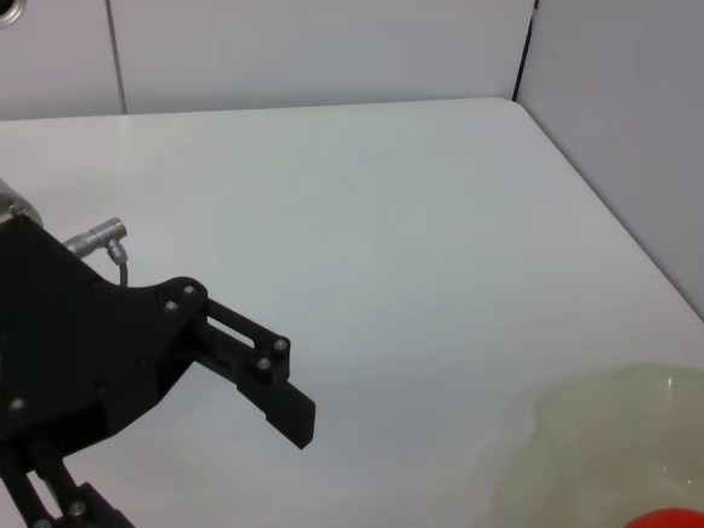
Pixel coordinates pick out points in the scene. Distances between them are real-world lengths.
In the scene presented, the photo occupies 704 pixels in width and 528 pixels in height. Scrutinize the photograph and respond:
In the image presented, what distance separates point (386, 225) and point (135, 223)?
0.199m

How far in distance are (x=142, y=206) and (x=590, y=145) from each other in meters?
0.394

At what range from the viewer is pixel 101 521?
0.220 metres

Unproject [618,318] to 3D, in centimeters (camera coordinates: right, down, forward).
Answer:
(19.2, 3.9, 53.3)

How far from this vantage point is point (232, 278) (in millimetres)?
536

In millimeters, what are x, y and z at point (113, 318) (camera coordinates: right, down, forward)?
(-86, 20, 267)

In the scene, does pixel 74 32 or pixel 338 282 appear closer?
pixel 338 282

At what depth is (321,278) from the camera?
1.783ft

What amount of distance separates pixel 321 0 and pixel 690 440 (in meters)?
0.489

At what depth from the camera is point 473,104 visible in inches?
30.33

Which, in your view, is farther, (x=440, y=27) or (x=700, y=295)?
(x=440, y=27)

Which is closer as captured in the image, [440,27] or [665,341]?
[665,341]

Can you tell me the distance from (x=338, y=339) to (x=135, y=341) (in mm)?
248

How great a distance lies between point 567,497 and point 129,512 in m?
0.232

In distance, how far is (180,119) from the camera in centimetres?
70.5

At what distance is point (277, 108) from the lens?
0.751 meters

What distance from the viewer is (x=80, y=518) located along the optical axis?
22.0 cm

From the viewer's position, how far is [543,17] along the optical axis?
72.3 cm

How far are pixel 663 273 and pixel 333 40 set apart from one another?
0.372 meters

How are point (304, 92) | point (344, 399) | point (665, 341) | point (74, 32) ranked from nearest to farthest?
point (344, 399) → point (665, 341) → point (74, 32) → point (304, 92)

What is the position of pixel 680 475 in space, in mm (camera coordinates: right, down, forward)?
(186, 120, 421)

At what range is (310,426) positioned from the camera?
0.255 meters

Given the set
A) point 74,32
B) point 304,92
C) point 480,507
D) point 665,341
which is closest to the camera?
point 480,507
